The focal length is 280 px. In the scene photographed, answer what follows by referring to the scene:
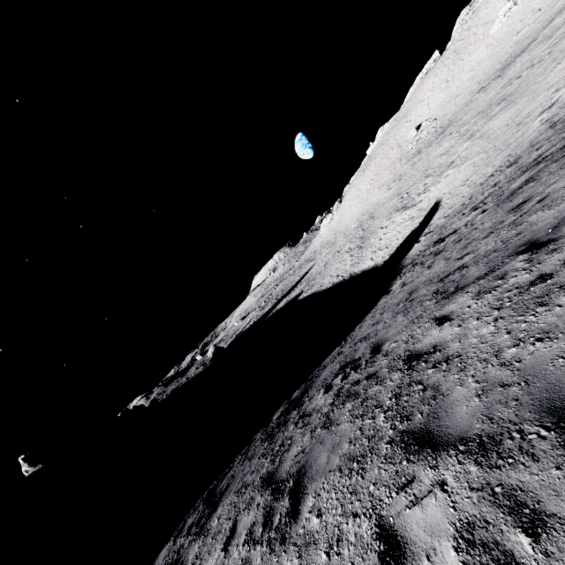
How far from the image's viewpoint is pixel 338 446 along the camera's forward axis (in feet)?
15.8

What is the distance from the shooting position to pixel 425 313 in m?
6.80

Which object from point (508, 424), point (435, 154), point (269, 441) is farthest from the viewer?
point (435, 154)

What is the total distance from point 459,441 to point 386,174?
67.7 metres

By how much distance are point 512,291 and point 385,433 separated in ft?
9.51

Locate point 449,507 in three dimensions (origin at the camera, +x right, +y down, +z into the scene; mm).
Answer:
(1438, 1931, 2428)

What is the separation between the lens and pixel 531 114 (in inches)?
790

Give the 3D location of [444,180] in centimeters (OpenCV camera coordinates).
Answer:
(1797, -1131, 3134)

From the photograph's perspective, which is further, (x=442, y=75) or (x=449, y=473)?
(x=442, y=75)

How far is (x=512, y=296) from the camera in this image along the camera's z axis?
424 centimetres

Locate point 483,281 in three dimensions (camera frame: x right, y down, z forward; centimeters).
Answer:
(389, -3, 548)

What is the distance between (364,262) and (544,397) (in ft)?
122

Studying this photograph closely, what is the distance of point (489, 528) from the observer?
2.08 metres

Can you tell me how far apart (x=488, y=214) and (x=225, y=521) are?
12.7 m

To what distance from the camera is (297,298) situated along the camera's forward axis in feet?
198

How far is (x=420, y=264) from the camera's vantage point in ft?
52.6

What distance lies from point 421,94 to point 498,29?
1674 centimetres

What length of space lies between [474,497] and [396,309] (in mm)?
8415

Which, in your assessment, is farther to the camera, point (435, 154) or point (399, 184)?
point (399, 184)

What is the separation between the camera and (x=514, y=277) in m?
4.62

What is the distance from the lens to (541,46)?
29.6 meters

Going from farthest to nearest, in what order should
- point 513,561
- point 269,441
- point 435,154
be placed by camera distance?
point 435,154, point 269,441, point 513,561

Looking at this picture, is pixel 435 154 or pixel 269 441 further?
pixel 435 154
